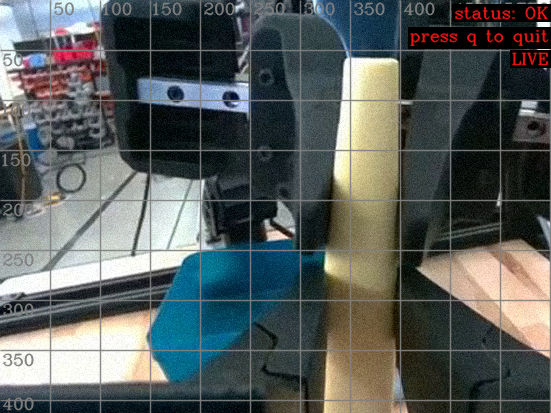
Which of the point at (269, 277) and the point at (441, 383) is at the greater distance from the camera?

The point at (269, 277)

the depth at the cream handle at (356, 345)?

9.7 centimetres

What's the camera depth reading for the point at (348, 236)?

9.5 centimetres

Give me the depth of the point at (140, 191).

422.1 centimetres

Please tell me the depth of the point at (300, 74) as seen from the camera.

12.7 centimetres

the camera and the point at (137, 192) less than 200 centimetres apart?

No

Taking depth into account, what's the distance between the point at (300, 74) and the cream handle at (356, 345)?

7.2 centimetres

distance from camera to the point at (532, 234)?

59.0 centimetres

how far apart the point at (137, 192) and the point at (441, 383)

429.7 centimetres

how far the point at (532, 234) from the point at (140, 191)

393.4 centimetres

